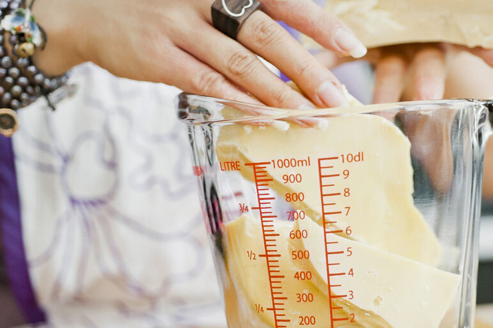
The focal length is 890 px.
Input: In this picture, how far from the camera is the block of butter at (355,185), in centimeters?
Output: 39.8 centimeters.
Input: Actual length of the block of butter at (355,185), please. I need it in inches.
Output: 4.4 inches.
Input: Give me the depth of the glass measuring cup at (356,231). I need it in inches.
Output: 15.7 inches.
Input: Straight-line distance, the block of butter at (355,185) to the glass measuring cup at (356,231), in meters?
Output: 0.021 meters.
